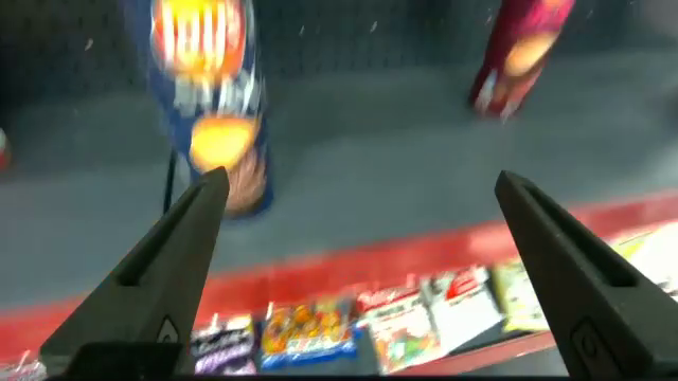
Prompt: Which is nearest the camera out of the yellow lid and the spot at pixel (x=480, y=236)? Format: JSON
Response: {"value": null}

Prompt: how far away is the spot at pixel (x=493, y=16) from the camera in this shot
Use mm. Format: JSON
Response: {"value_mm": 494}

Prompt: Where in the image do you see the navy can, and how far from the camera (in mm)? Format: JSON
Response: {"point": [207, 100], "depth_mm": 211}

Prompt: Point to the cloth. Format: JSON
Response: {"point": null}

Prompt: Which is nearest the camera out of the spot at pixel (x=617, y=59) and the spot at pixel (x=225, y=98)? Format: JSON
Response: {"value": "spot at pixel (x=225, y=98)"}

